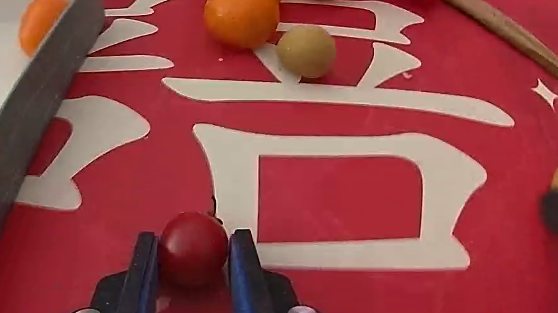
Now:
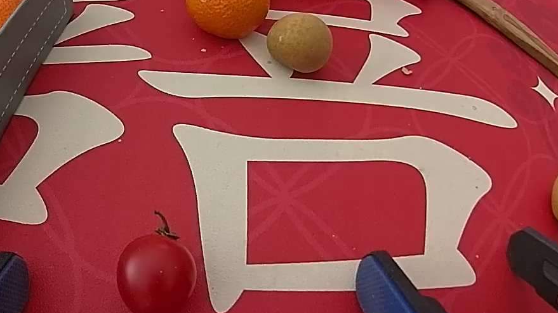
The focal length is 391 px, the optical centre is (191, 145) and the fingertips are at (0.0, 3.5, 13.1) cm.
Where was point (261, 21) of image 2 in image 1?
[272, 33]
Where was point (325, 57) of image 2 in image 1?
[331, 64]
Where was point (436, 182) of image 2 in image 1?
[432, 175]
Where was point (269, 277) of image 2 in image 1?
[277, 255]
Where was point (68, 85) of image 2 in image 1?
[99, 90]
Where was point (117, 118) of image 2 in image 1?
[143, 118]
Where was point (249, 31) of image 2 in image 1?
[261, 42]
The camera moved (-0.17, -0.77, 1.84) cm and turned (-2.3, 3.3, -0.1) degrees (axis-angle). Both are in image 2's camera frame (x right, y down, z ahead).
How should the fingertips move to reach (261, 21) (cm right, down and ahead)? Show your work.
Same point in image 1: (272, 33)
Lens distortion: small
With the camera's turn undone = (272, 33) rotated by (2.3, -3.3, 0.1) degrees = (250, 17)
Parallax in x = 250 - 261 = -11 px
Pixels from centre = 250 - 191 = 59 px
Depth = (focal length * move right - pixels from centre * move ahead) / parallax = (391 * (-0.17) - 59 * 1.84) / (-11) = (-66.47 - 108.56) / (-11) = -175.03 / (-11) = 15.9 cm
Right of the camera ~ 3.0 cm
Down from the camera ~ -5.3 cm
From the fingertips = (right, down, depth) - fingertips = (3.0, -5.3, 15.9) - (0.0, 3.5, 13.1) = (3.0, -8.8, 2.8) cm
Between the fingers? no
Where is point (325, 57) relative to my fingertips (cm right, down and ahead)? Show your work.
Same point in image 1: (331, 64)
Lens distortion: small
With the camera's turn undone = (331, 64) rotated by (2.3, -3.3, 0.1) degrees = (307, 49)
Parallax in x = 307 - 325 = -18 px
Pixels from centre = 307 - 191 = 116 px
Depth = (focal length * move right - pixels from centre * move ahead) / parallax = (391 * (-0.17) - 116 * 1.84) / (-18) = (-66.47 - 213.44) / (-18) = -279.91 / (-18) = 15.6 cm
Right of the camera ~ 5.7 cm
Down from the camera ~ -3.7 cm
From the fingertips = (right, down, depth) - fingertips = (5.7, -3.7, 15.6) - (0.0, 3.5, 13.1) = (5.7, -7.2, 2.5) cm
Between the fingers? no
